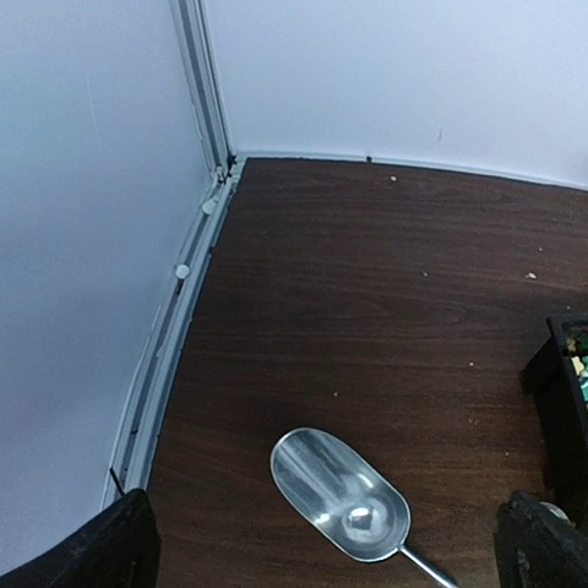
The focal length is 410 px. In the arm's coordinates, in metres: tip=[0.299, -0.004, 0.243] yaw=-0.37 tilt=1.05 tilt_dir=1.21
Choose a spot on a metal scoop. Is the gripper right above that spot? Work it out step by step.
Metal scoop: at (321, 477)
Going straight down, the gripper lands at: (332, 549)
Gap right in the picture ≈ -0.006 m
Gap up in the picture ≈ 0.049 m
Picture right, in the arm's axes = (cos(yaw), sin(yaw)) = (cos(-0.37), sin(-0.37)) = (0.932, -0.362)
Picture up, in the arm's axes = (-sin(yaw), cos(yaw)) = (0.362, 0.932)
Move = gap right · picture right + gap up · picture up = -0.006 · (0.932, -0.362) + 0.049 · (0.362, 0.932) = (0.012, 0.048) m
New position = tip + move = (0.299, -0.004) + (0.012, 0.048) = (0.311, 0.044) m
Distance to move = √(0.012² + 0.048²) = 0.049 m
Lined up (within 0.02 m)? 0.049 ≥ 0.02, so no
